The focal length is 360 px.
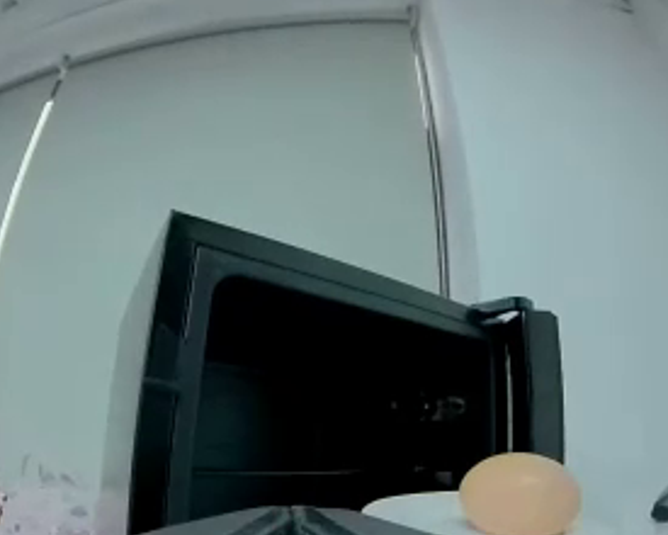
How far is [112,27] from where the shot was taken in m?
1.79

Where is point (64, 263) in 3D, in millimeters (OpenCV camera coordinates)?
(-1138, -50, 1324)

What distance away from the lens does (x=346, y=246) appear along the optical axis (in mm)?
1293

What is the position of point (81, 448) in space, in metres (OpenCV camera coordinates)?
(-0.892, 0.623, 1.007)

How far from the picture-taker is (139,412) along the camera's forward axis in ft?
0.58

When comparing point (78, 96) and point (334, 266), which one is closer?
point (334, 266)

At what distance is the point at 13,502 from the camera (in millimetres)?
766

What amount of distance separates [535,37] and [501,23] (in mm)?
150

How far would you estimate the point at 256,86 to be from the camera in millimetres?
1630

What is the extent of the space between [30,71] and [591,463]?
3.45 m

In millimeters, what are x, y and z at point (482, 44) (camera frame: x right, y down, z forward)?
(585, -877, 1336)

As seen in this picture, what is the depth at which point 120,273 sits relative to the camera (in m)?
1.29

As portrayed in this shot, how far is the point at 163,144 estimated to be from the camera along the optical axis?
5.024 ft

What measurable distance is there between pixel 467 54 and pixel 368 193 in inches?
26.02

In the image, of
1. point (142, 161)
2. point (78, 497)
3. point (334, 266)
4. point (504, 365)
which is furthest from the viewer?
point (142, 161)

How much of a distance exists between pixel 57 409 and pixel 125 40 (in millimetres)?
2058

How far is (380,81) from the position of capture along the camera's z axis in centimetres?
160.4

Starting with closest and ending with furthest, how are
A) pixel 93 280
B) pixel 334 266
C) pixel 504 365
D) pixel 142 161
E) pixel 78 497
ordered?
pixel 334 266 < pixel 504 365 < pixel 78 497 < pixel 93 280 < pixel 142 161

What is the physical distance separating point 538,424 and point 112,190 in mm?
1704

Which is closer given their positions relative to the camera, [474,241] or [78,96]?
[474,241]

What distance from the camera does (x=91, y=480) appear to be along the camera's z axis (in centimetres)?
95.9

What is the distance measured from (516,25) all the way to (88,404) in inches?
89.25
